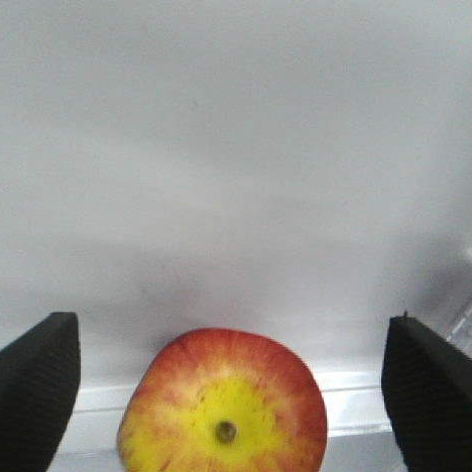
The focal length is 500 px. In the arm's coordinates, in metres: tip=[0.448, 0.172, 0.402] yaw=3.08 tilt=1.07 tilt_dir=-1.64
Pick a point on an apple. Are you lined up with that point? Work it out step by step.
Apple: pixel (227, 405)
Where the gripper would land if lowered vertically: (230, 434)
Gap right in the picture: about -0.001 m
Gap up in the picture: about 0.009 m
Picture right, in the arm's axes = (cos(yaw), sin(yaw)) = (cos(3.08), sin(3.08)) = (-0.998, 0.062)
Picture up, in the arm's axes = (-sin(yaw), cos(yaw)) = (-0.062, -0.998)
Move = gap right * picture right + gap up * picture up = -0.001 * (-0.998, 0.062) + 0.009 * (-0.062, -0.998) = (0.000, -0.009) m
Target = tip + move = (0.448, 0.172) + (0.000, -0.009) = (0.448, 0.163) m
Length of the move = sqrt(0.000^2 + (-0.009)^2) = 0.009 m
Lined up (within 0.02 m)? 0.009 < 0.02, so yes
